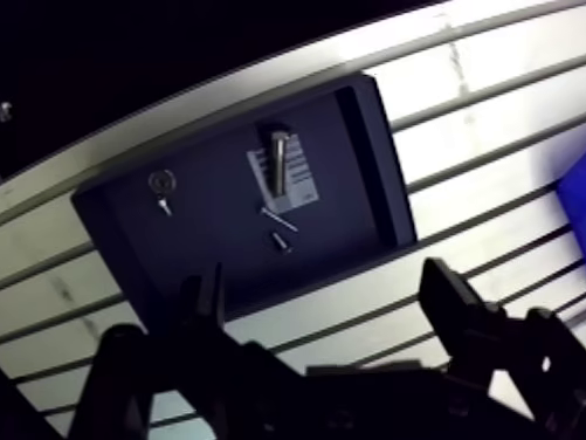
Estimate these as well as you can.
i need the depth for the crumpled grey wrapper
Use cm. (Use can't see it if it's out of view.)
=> can't see it
Where along the depth axis is point (x=19, y=270), counting from the camera (cm)?
=> 31.2
Is there a small grey card in this image?
=> Yes.
